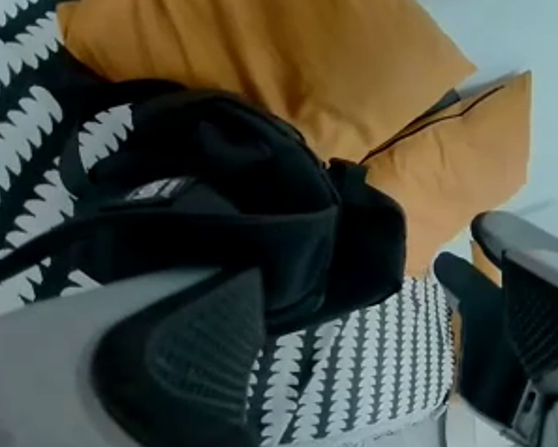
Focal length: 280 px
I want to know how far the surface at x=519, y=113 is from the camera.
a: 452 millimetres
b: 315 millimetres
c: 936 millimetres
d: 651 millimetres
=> a
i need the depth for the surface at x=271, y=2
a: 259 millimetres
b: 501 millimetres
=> a
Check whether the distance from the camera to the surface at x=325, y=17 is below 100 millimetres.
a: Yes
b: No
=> b
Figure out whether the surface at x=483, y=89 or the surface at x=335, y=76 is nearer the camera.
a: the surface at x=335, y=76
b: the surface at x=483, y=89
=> a
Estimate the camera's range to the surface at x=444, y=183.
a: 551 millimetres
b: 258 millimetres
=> a
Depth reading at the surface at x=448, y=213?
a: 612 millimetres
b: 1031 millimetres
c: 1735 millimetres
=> a
